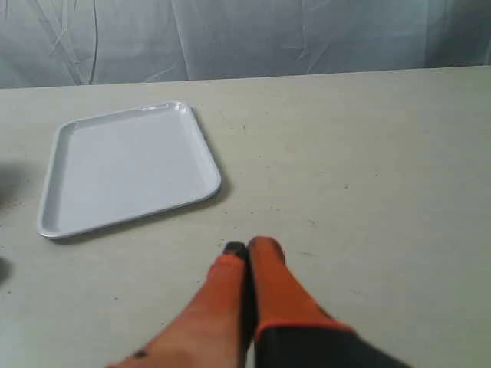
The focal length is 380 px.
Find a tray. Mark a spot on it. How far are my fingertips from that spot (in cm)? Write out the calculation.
Where the fingertips would meet: at (249, 273), depth ≈ 12.0 cm
Tray: at (126, 165), depth ≈ 47.6 cm
Forward = object depth - fingertip depth = 47.6 - 12.0 = 35.6 cm
Right of the fingertips ≈ -14.9 cm
Down from the fingertips ≈ -3.7 cm
Distance = √(forward² + right² + down²) = √(35.6² + (-14.9)² + (-3.7)²) = 38.8 cm
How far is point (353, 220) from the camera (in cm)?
37.0
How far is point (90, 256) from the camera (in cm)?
35.7
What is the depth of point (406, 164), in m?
0.436
